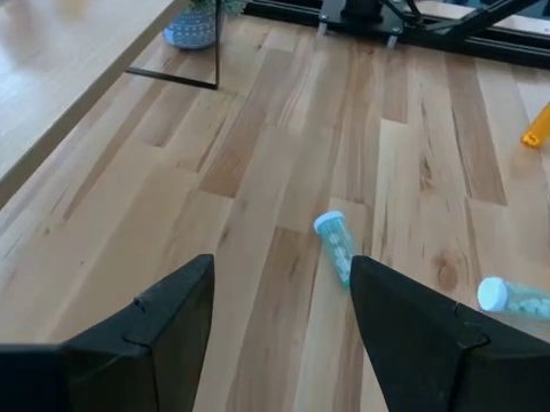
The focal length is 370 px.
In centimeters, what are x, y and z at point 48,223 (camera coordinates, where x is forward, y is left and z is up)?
(31.4, 19.9, -1.6)

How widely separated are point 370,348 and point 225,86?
427 mm

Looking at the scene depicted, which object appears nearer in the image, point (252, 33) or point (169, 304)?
point (169, 304)

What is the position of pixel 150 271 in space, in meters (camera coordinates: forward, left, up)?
(0.297, 0.102, -0.054)

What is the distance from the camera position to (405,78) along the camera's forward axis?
518 mm

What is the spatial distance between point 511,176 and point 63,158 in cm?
47.2

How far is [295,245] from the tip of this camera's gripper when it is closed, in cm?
21.9

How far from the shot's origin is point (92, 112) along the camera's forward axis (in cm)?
41.1

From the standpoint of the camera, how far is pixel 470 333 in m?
0.065

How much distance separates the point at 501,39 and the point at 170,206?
57.0cm

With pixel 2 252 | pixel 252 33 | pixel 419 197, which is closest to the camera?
pixel 2 252

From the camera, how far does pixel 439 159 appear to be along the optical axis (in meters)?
0.419

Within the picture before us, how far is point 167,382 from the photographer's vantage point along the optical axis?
0.203 feet

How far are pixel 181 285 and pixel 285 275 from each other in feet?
0.767

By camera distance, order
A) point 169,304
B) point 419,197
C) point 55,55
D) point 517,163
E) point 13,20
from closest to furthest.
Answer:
point 169,304, point 55,55, point 13,20, point 419,197, point 517,163

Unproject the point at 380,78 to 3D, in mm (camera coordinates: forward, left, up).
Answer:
(513, -143, 174)

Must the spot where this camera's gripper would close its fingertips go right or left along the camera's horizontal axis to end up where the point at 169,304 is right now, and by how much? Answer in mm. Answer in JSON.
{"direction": "left", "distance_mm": 25}

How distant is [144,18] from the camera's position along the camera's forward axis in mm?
261

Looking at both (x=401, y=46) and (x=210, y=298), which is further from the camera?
(x=401, y=46)

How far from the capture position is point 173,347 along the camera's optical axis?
0.211ft

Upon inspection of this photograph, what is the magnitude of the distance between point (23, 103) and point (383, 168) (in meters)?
0.326

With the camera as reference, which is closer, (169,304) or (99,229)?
(169,304)

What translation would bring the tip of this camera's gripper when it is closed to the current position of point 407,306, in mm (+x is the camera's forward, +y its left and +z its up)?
(-33, -23, 0)

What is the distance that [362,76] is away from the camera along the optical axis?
0.513 metres

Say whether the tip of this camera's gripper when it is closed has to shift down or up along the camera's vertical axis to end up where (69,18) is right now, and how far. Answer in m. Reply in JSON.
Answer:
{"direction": "up", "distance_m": 0.152}

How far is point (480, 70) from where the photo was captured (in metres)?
0.552

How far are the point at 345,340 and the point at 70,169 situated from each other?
299mm
